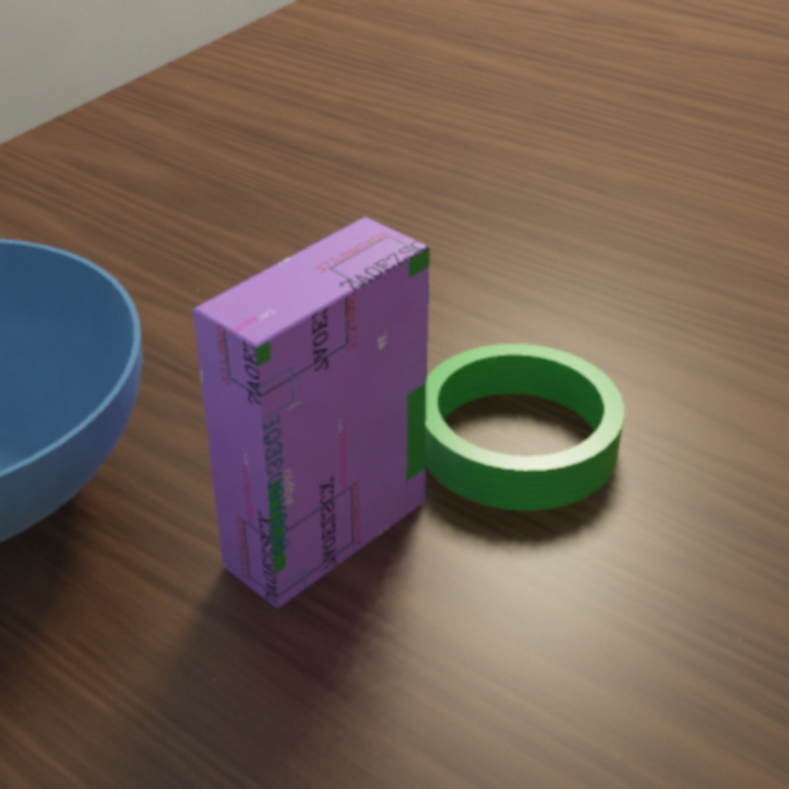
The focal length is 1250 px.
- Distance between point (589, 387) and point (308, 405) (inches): 7.1 inches
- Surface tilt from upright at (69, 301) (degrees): 20 degrees
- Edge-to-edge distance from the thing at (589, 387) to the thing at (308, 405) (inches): 0.6 inches
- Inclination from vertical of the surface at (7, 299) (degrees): 24 degrees
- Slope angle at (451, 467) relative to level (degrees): 90 degrees
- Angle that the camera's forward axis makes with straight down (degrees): 52 degrees
